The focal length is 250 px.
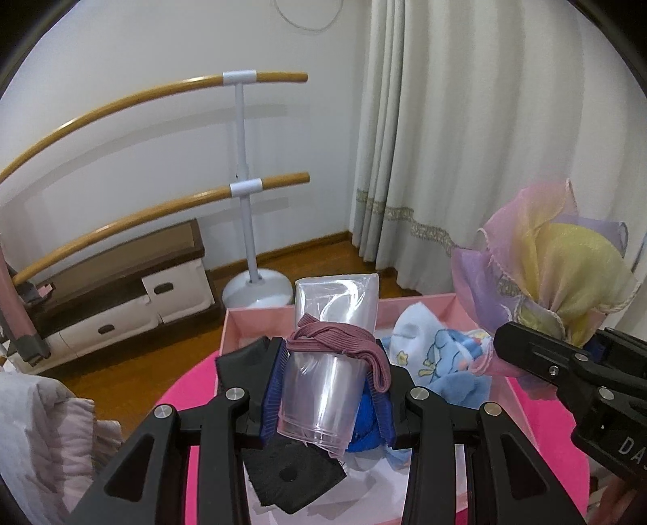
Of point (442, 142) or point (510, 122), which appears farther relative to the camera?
point (442, 142)

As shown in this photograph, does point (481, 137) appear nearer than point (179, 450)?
No

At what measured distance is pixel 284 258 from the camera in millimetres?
1571

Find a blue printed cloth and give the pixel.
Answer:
(441,355)

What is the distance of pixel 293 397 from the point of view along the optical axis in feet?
0.34

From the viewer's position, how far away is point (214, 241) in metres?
1.26

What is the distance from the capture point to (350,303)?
120 mm

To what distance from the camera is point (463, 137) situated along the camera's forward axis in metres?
0.78

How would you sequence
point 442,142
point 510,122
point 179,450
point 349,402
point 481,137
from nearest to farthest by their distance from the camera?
point 179,450 → point 349,402 → point 510,122 → point 481,137 → point 442,142

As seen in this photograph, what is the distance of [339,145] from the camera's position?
4.230 feet

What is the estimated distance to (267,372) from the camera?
3.51 inches

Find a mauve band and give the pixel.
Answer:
(344,347)

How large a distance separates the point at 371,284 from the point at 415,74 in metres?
1.13

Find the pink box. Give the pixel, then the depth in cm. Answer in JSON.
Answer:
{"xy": [259, 319], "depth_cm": 29.8}

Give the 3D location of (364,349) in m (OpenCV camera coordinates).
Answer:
(0.016, 0.027, 0.098)

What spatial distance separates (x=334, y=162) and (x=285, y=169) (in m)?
0.30

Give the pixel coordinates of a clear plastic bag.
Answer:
(328, 364)

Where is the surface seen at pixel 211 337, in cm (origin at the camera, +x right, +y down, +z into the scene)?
(-55.3, 27.5, 113.7)

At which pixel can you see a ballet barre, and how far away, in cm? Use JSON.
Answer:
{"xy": [243, 186], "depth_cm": 83.4}

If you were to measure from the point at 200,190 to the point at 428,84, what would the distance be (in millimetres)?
1151

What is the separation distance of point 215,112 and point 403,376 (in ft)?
3.99

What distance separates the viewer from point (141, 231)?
38.91 inches
